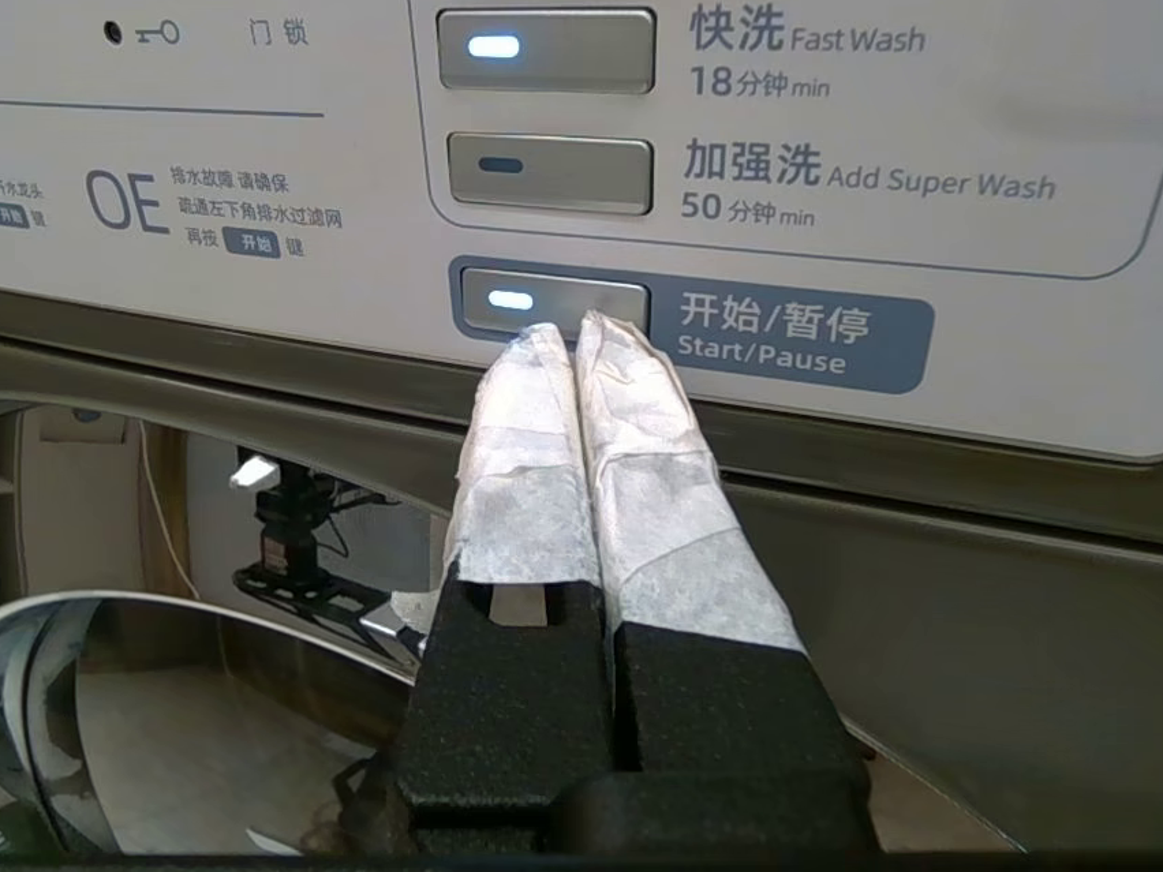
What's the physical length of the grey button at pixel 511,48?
3.0 cm.
